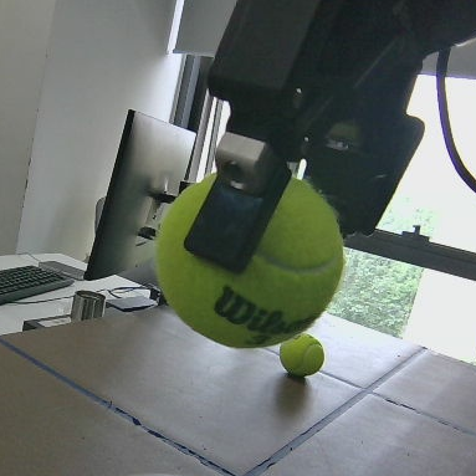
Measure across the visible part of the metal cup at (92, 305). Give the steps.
Actual span ≈ 5.4 cm
Opposite edges: (72, 305), (103, 305)
Apparent span = 103 − 72 = 31 px
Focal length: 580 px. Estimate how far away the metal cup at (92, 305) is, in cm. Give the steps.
Depth = focal length × actual span / apparent span = 580 × 5.4 / 31 = 101.0 cm
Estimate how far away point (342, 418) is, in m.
0.76
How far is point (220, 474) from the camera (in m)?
0.57
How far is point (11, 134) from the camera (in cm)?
246.5
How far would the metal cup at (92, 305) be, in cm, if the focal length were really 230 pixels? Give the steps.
Depth = focal length × actual span / apparent span = 230 × 5.4 / 31 = 40.1 cm
